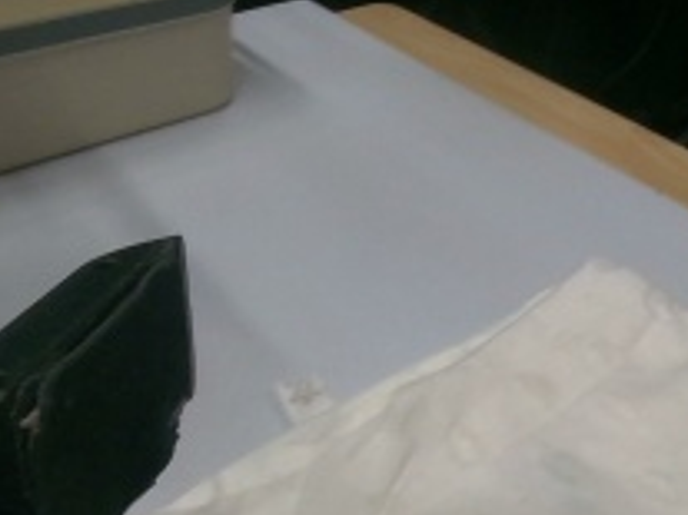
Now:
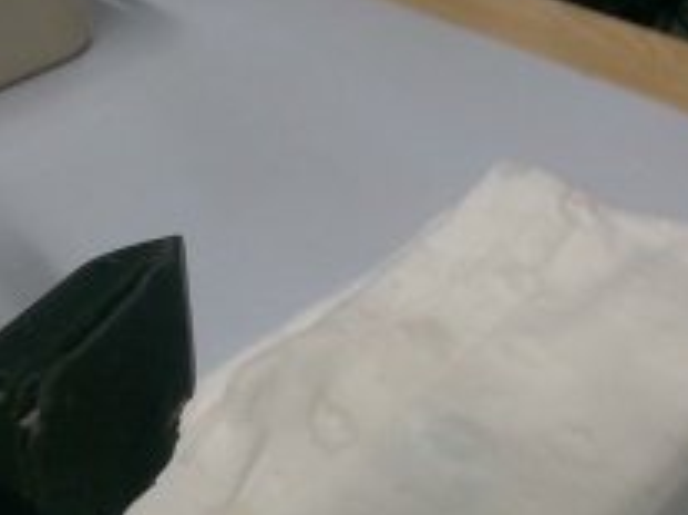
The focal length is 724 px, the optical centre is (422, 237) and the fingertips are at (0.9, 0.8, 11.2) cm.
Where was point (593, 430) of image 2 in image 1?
[672, 476]
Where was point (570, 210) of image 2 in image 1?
[651, 306]
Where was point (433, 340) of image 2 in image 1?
[543, 392]
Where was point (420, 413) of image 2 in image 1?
[535, 446]
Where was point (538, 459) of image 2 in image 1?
[630, 492]
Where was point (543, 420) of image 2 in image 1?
[632, 464]
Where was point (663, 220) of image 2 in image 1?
out of view
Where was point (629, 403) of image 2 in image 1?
out of view
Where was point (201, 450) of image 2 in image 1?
[363, 450]
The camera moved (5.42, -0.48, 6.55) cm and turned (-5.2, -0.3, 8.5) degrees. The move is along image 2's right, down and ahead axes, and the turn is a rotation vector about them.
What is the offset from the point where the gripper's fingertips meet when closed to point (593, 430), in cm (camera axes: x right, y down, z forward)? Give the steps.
In image 1: (672, 476)
Lens distortion: small
Without the rotation = (672, 476) rotated by (5.2, 0.3, -8.5) degrees = (698, 367)
Disparity in x = 698 - 593 = 105 px
Pixels from centre = 698 - 422 = 276 px
Depth = (focal length × move right - pixels from centre × move ahead) / disparity = (724 × 5.42 - 276 × 6.55) / 105 = (3924.08 - 1807.8) / 105 = 2116.28 / 105 = 20.2 cm
Right of the camera = (x - centre x) × depth / focal length = (593 - 422) × 20.2 / 724 = 4.8 cm
Down from the camera = (y - centre y) × depth / focal length = (430 - 237) × 20.2 / 724 = 5.4 cm
Offset = (right, down, depth) - fingertips = (4.8, 5.4, 20.2) - (0.9, 0.8, 11.2) = (3.9, 4.6, 9.0) cm
Between the fingers? no
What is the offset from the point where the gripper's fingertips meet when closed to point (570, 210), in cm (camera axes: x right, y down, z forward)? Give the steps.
In image 1: (651, 306)
Lens distortion: small
Without the rotation = (651, 306) rotated by (5.2, 0.3, -8.5) degrees = (657, 206)
Disparity in x = 657 - 570 = 87 px
Pixels from centre = 657 - 422 = 235 px
Depth = (focal length × move right - pixels from centre × move ahead) / disparity = (724 × 5.42 - 235 × 6.55) / 87 = (3924.08 - 1539.25) / 87 = 2384.83 / 87 = 27.4 cm
Right of the camera = (x - centre x) × depth / focal length = (570 - 422) × 27.4 / 724 = 5.6 cm
Down from the camera = (y - centre y) × depth / focal length = (210 - 237) × 27.4 / 724 = -1.0 cm
Offset = (right, down, depth) - fingertips = (5.6, -1.0, 27.4) - (0.9, 0.8, 11.2) = (4.7, -1.8, 16.2) cm
Between the fingers? no
